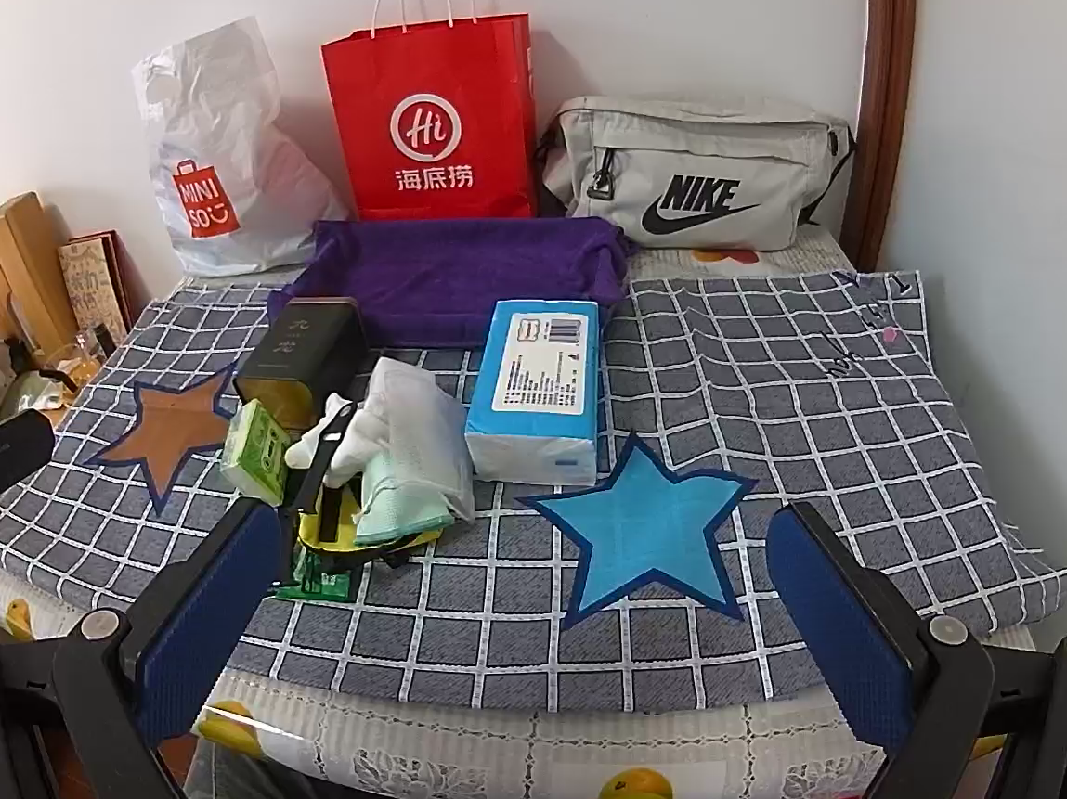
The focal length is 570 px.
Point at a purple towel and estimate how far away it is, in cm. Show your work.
Pixel: (427, 283)
Opposite edges: (289, 285), (623, 281)
Apparent span = sqrt((623 - 289)^2 + (285 - 281)^2) = 334 px
Real span: about 35.7 cm
Distance from the camera = focal length * real span / apparent span = 570 * 35.7 / 334 = 60.9 cm
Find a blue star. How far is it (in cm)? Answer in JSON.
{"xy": [649, 521], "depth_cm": 37.3}
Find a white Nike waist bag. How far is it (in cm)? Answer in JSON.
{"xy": [680, 174], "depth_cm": 62.5}
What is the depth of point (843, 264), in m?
0.64
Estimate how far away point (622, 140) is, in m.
0.63
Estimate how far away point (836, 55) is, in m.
0.65
